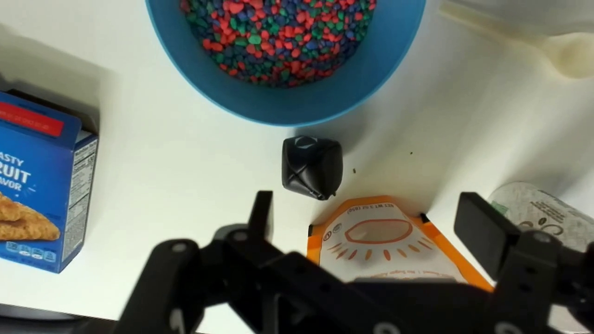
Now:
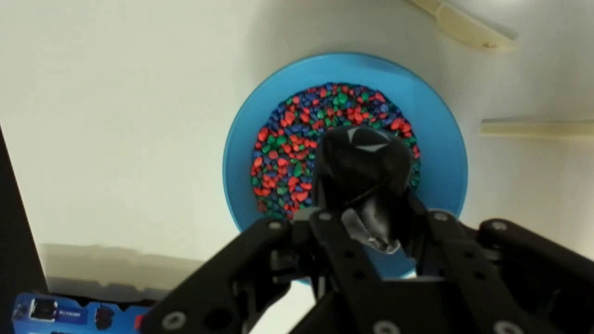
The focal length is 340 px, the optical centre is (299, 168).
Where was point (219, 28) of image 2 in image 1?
out of view
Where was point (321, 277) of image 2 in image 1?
on the gripper
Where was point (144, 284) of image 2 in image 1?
[14, 75]
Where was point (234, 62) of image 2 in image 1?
out of view
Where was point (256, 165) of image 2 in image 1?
out of view
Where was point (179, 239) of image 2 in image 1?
[70, 28]
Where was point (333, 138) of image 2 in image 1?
moved
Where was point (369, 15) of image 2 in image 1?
out of view
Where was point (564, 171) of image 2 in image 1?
[490, 74]
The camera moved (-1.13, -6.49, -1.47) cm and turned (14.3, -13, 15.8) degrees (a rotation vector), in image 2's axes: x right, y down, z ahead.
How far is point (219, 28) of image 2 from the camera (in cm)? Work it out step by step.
In image 1: out of view, so can't triangulate
Depth ≈ 29.9 cm
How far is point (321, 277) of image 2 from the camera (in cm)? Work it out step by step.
In image 1: it moves with the camera, so can't triangulate
Depth ≈ 10.9 cm
